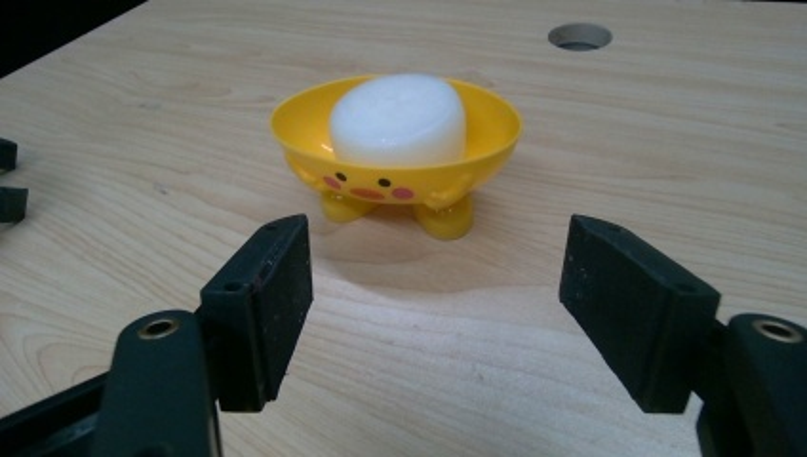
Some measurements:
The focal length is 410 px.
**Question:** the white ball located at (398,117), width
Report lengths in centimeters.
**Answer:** Maybe 6.2 cm.

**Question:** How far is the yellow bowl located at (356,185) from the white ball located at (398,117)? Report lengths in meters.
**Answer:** About 0.036 m, straight-line.

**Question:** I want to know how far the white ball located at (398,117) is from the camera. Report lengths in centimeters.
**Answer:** Its depth is about 18.4 cm.

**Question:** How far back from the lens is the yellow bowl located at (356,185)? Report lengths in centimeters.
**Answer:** The camera is 18.7 cm from the yellow bowl located at (356,185).

